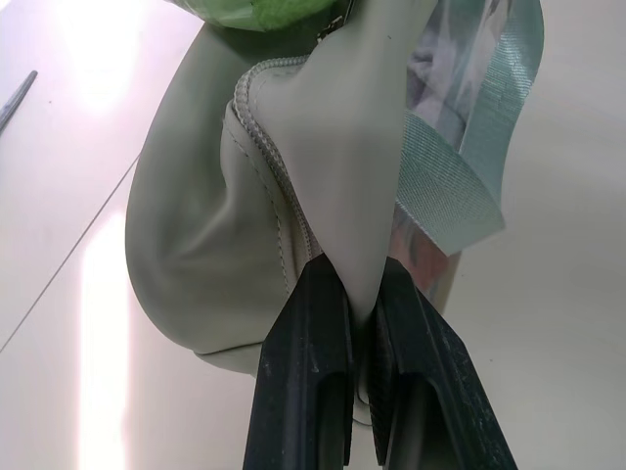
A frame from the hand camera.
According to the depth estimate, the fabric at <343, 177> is 6.9 centimeters from the camera.
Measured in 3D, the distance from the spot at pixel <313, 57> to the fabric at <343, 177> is 3.0 centimeters.
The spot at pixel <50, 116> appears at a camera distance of 38.0 centimeters.
